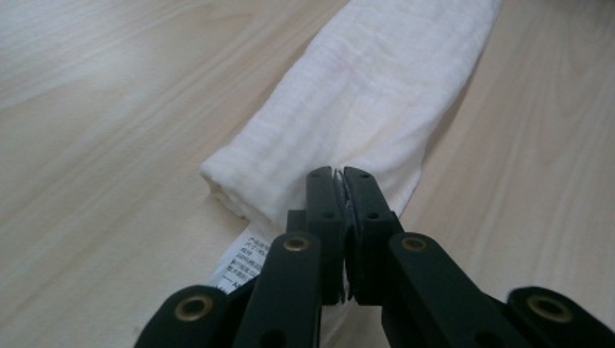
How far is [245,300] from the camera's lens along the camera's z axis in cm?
6.5

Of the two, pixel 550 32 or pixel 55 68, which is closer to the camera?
pixel 55 68

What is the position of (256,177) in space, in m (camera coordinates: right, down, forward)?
(-0.016, 0.001, 0.095)

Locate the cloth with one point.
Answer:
[377,102]

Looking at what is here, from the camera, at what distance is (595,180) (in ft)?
0.477

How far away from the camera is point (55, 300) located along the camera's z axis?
0.095 m

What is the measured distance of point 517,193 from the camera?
0.447ft

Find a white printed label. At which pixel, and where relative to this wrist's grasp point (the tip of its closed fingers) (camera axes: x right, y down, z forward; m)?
[247, 263], offset (-0.028, 0.020, -0.017)

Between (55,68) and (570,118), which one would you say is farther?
(570,118)

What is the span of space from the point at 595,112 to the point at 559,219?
81mm

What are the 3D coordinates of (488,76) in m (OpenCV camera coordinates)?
(0.100, -0.054, 0.173)

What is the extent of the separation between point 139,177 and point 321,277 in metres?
0.086

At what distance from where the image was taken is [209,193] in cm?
11.8

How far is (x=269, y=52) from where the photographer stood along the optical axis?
161 millimetres

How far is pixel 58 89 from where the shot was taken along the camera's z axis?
0.134 m

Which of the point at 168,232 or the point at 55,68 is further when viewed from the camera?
the point at 55,68

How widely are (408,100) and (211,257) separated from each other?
10.6cm

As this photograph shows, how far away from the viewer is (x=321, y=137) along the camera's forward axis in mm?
115

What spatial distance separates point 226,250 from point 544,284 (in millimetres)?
118
